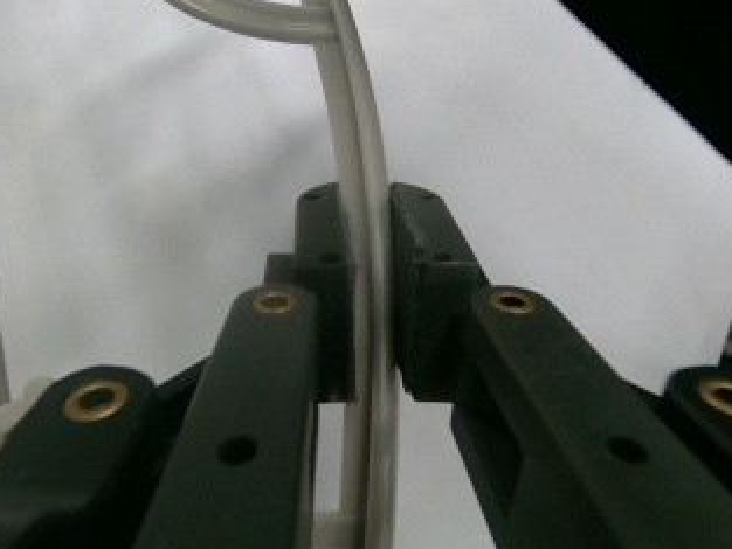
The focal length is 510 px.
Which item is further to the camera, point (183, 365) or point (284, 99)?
point (284, 99)

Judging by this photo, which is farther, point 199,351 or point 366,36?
point 366,36

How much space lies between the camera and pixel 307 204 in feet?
0.362

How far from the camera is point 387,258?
10.7 cm

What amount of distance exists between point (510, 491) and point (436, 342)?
0.089 feet

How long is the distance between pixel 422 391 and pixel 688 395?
4.1cm

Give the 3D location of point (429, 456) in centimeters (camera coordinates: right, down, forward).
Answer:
(2.4, 7.1, 20.0)

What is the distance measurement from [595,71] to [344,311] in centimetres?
36.6

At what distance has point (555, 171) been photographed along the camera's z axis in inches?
12.32

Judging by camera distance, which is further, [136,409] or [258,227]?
[258,227]

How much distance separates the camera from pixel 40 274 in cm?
16.4

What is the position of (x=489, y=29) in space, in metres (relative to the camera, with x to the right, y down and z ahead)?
(0.083, -0.167, 0.347)

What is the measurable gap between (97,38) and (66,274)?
11.3 cm

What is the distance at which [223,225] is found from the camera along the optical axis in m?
0.203

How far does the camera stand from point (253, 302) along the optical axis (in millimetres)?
79

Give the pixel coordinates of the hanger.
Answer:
(363, 230)

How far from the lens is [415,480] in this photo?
193 millimetres

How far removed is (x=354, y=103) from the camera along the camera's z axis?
121 millimetres
